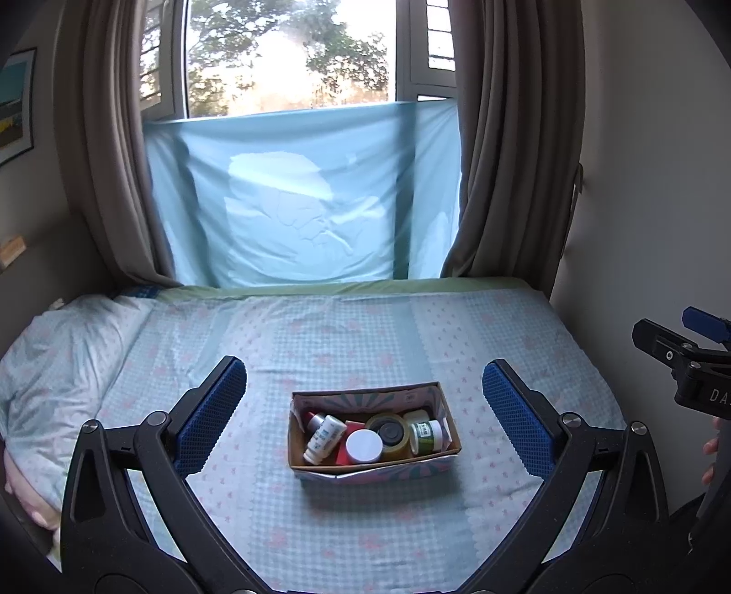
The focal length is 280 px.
### What is the range offset of the bed @ (365, 333) behind the green-labelled jar @ (426, 436)?
Around 32.7 cm, I think.

### What is the range offset of the blue cloth @ (301, 196) behind the yellow tape roll @ (389, 432)?
Around 55.5 cm, I think.

### What is the range offset of the surface at (216, 359) behind the small cardboard box @ (448, 418)?
Around 22.1 cm, I think.

### What is the range offset of the surface at (452, 103) behind the surface at (137, 395)?
Around 30.2 cm, I think.

### What is the range offset of the surface at (591, 190) behind the white-capped jar @ (364, 446)?
Around 28.5 cm, I think.

